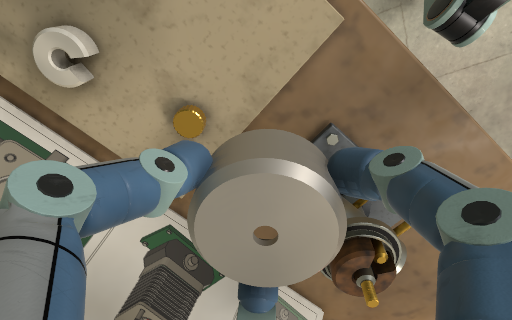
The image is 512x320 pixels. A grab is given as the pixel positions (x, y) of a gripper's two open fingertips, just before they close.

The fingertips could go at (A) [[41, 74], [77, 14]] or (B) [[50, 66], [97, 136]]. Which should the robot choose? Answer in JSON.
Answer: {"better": "A", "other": "finger_hits_object"}

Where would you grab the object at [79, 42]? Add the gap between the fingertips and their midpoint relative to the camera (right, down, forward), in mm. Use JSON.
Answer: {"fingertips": [[46, 12], [90, 95]], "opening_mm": 67, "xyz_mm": [-150, -84, 261]}

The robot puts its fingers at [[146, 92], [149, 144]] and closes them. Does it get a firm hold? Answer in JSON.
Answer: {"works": false, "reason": "misses"}

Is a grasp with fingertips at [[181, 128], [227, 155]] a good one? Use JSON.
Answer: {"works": false, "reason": "finger_hits_object"}

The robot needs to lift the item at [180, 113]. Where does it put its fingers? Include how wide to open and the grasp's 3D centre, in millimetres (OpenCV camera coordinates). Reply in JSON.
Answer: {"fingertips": [[167, 103], [215, 133]], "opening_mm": 48, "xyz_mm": [-56, -36, 282]}

